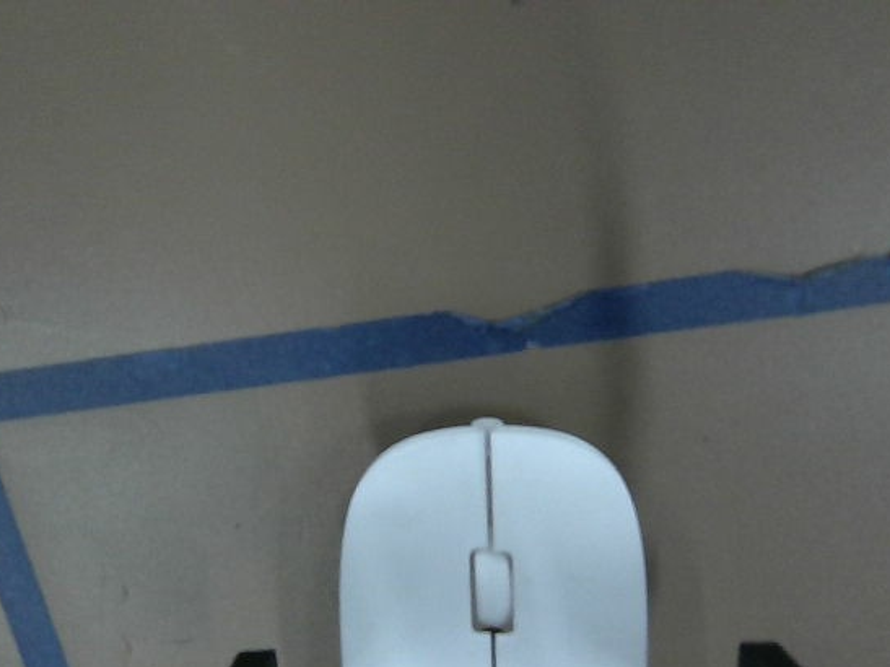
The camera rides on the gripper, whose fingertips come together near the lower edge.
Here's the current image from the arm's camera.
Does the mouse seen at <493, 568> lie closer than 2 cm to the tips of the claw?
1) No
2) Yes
1)

